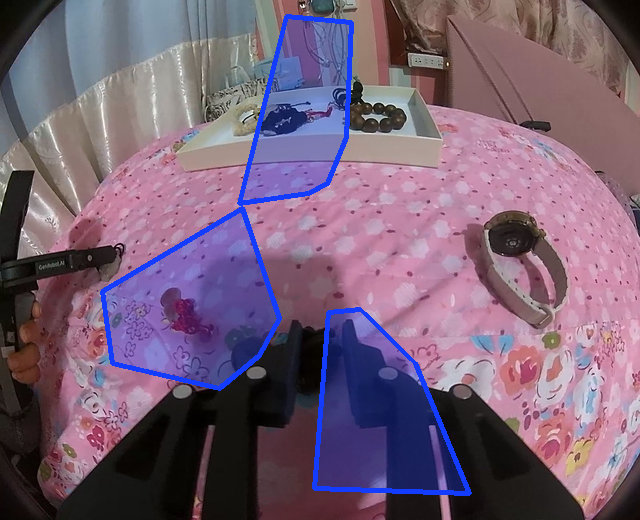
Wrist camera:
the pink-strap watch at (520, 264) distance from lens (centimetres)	13.9
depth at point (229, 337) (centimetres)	13.7
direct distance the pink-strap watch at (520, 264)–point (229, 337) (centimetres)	20.7
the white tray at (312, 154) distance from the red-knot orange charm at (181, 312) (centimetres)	20.0
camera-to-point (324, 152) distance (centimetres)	24.0
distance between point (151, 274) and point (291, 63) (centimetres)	102.1
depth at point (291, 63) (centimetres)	76.8
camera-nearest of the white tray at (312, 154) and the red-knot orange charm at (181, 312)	red-knot orange charm
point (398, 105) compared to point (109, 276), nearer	point (109, 276)
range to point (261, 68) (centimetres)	77.4
